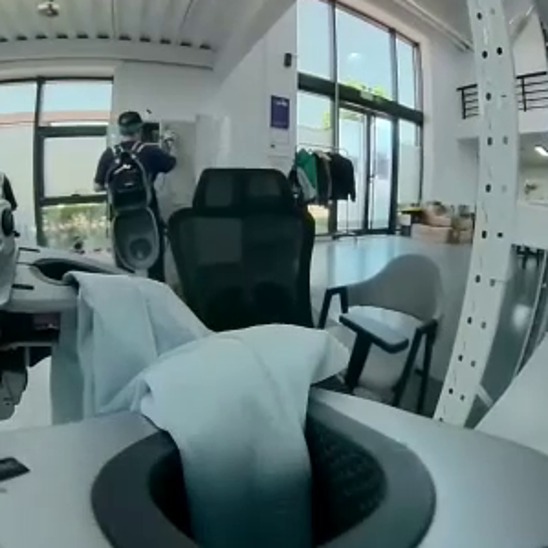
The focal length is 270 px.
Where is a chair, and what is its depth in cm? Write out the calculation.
Position in the image: (248, 255)
Edge pixels: (172, 252), (313, 243)
Apparent size = √((313 - 172)² + (252 - 243)²) = 141 px
True size ≈ 49.0 cm
Depth = focal length × true size / apparent size = 270 × 49.0 / 141 = 93.8 cm
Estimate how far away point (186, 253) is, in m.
0.880
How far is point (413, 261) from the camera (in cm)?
114.4
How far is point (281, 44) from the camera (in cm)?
343.8
